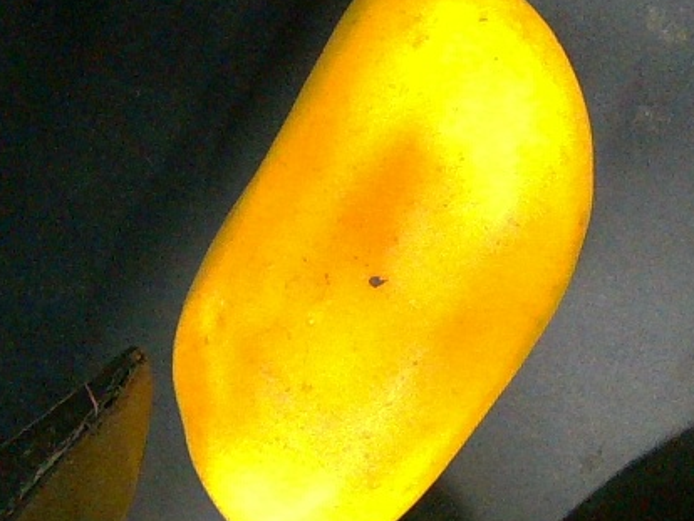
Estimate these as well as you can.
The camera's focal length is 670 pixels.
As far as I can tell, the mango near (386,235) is 10.6cm from the camera.
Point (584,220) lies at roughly 11.8cm from the camera.
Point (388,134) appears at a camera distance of 10.4cm.
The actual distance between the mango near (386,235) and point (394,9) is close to 3.7cm.
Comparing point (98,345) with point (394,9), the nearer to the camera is point (394,9).
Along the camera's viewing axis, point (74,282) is 18.1cm out.
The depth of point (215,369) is 12.0cm.
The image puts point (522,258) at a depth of 10.8cm.
